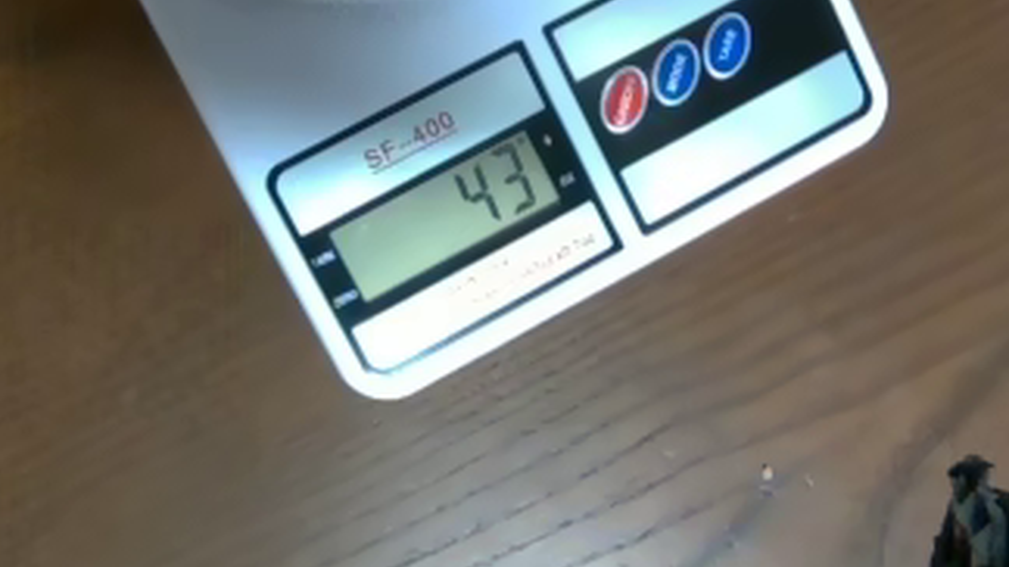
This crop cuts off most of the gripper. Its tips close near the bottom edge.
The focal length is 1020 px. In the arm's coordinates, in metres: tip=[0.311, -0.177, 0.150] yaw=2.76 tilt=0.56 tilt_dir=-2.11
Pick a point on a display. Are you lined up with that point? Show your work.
Display: pixel (481, 197)
Where the gripper would land: (393, 388)
Error right in the image ≈ 0.020 m
Error up in the image ≈ 0.045 m
Image right, in the arm's axes = (cos(yaw), sin(yaw)) = (cos(2.76), sin(2.76)) = (-0.928, 0.372)
Image up, in the arm's axes = (-sin(yaw), cos(yaw)) = (-0.372, -0.928)
Move = error right × image right + error up × image up = 0.020 × (-0.928, 0.372) + 0.045 × (-0.372, -0.928) = (-0.035, -0.034) m
New position = tip + move = (0.311, -0.177) + (-0.035, -0.034) = (0.276, -0.211) m
Length of the move = √((-0.035)² + (-0.034)²) = 0.049 m
Lined up (within 0.02 m)? 0.049 ≥ 0.02, so no
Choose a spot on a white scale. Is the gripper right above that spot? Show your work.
White scale: pixel (499, 129)
Where the gripper would land: (393, 388)
Error right in the image ≈ 0.023 m
Error up in the image ≈ 0.060 m
Image right, in the arm's axes = (cos(yaw), sin(yaw)) = (cos(2.76), sin(2.76)) = (-0.928, 0.372)
Image up, in the arm's axes = (-sin(yaw), cos(yaw)) = (-0.372, -0.928)
Move = error right × image right + error up × image up = 0.023 × (-0.928, 0.372) + 0.060 × (-0.372, -0.928) = (-0.044, -0.047) m
New position = tip + move = (0.311, -0.177) + (-0.044, -0.047) = (0.267, -0.224) m
Length of the move = √((-0.044)² + (-0.047)²) = 0.064 m
Lined up (within 0.02 m)? 0.064 ≥ 0.02, so no
